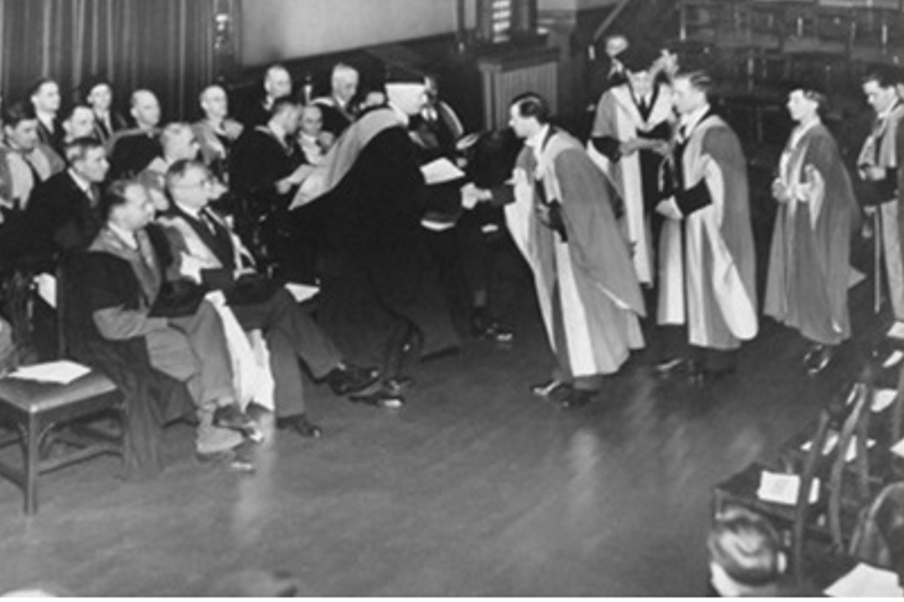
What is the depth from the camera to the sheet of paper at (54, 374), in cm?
594.5
